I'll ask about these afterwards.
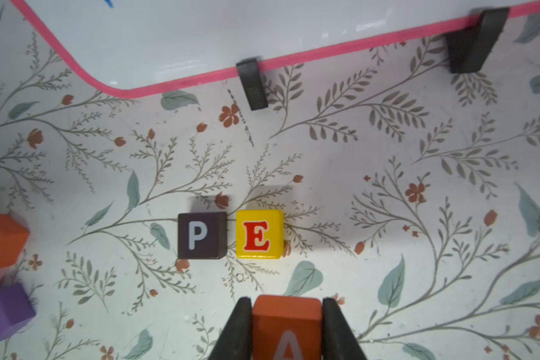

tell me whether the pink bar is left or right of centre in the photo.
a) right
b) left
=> a) right
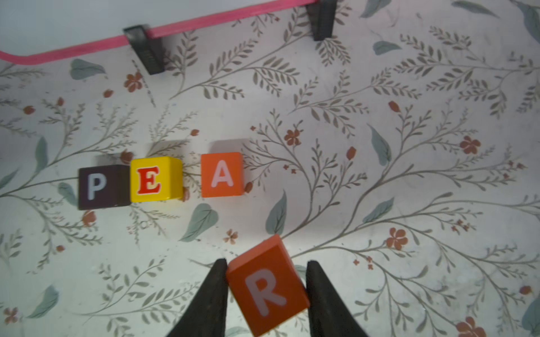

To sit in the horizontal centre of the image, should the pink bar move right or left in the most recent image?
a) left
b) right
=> b) right
